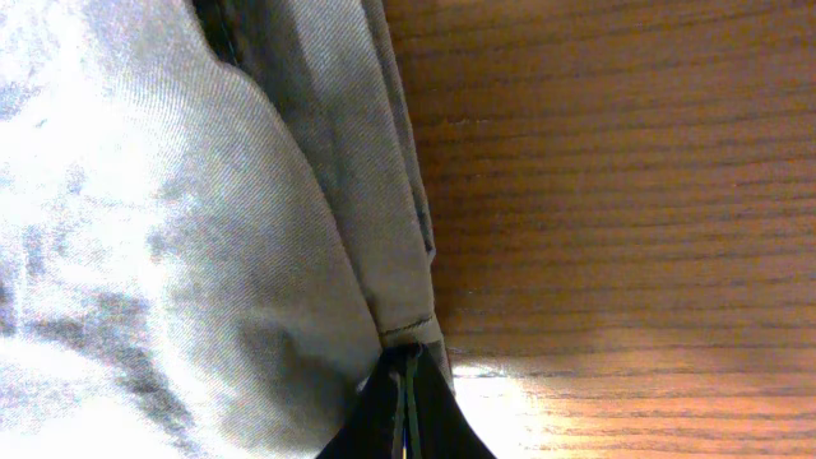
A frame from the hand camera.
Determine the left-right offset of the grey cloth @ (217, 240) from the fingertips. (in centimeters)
4.1 cm left

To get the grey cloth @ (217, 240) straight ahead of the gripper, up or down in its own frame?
up

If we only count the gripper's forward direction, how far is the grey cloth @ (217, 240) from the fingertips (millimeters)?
9 mm

